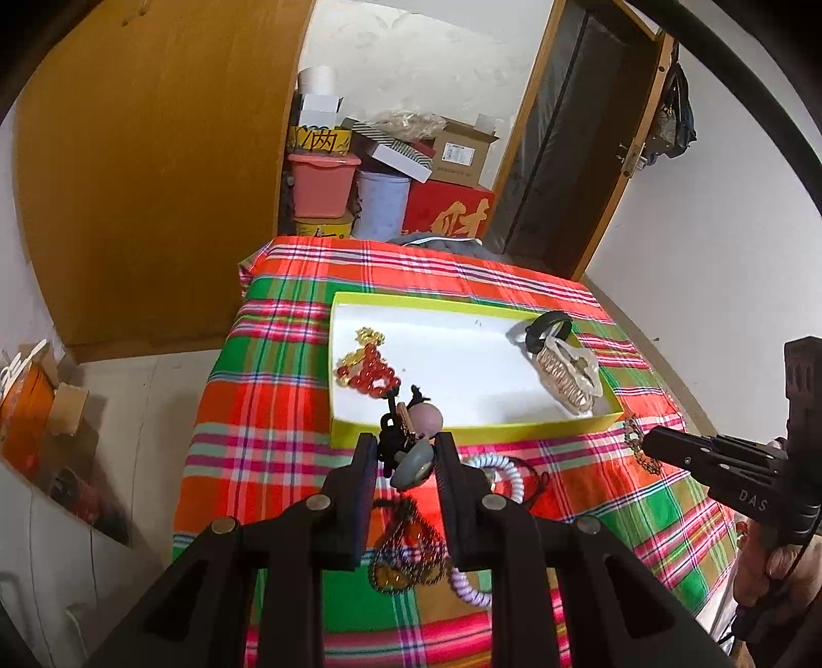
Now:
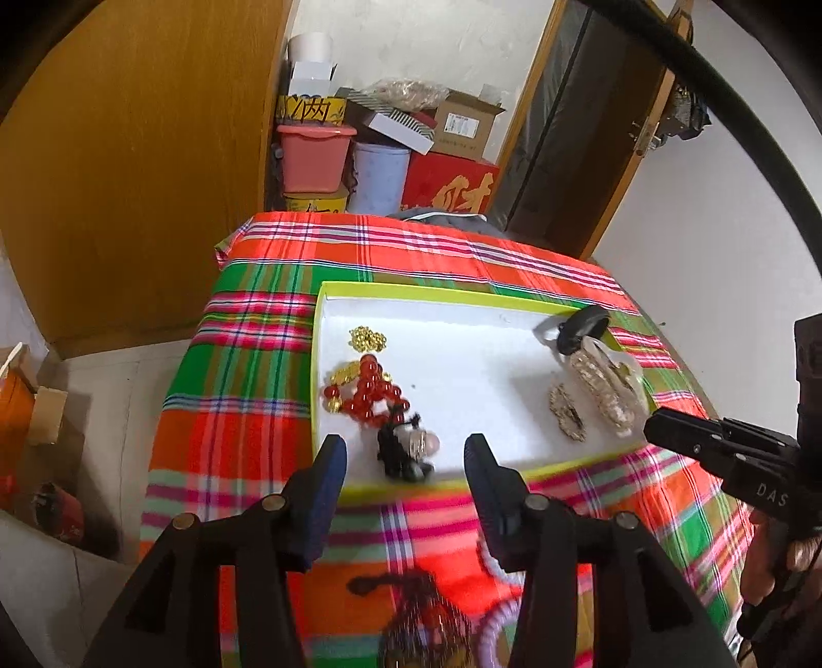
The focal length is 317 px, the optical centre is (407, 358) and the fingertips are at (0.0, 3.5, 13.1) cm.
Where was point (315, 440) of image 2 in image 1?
[332, 404]
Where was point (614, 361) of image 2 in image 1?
[574, 356]
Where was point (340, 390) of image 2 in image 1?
[349, 370]
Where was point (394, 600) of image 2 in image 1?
[384, 521]
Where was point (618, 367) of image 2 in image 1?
[578, 360]
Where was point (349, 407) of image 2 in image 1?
[355, 381]
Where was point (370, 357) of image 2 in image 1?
[371, 345]
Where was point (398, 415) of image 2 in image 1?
[391, 388]
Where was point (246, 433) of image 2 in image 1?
[277, 397]
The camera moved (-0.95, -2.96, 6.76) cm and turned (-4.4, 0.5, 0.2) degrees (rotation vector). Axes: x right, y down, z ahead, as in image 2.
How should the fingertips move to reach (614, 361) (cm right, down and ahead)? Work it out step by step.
In image 1: (574, 356)
Lens distortion: too large to triangulate
Depth ≈ 24.5 cm
Right of the camera ≈ 18.9 cm
Down from the camera ≈ 0.2 cm
Offset = (right, down, depth) − fingertips = (18.9, 0.2, 24.5) − (0.0, 3.5, 13.1) = (18.9, -3.3, 11.4) cm
Between the fingers? no
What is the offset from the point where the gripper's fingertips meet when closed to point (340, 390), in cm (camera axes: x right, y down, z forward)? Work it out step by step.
In image 1: (349, 370)
Lens distortion: small
Without the rotation = (349, 370) rotated by (4.4, -0.5, -0.2) degrees = (346, 346)
Parallax in y = 346 − 390 = -44 px
Pixels from centre = 346 − 358 = -12 px
Depth = (focal length × move down − pixels from centre × move ahead) / parallax = (317 × (-2.96) − (-12) × 6.76) / (-44) = (-938.32 − (-81.12)) / (-44) = -857.2 / (-44) = 19.5 cm
Right of the camera = (x − centre x) × depth / focal length = (340 − 407) × 19.5 / 317 = -4.1 cm
Down from the camera = (y − centre y) × depth / focal length = (390 − 358) × 19.5 / 317 = 2.0 cm
Offset = (right, down, depth) − fingertips = (-4.1, 2.0, 19.5) − (0.0, 3.5, 13.1) = (-4.1, -1.5, 6.4) cm
Between the fingers? no
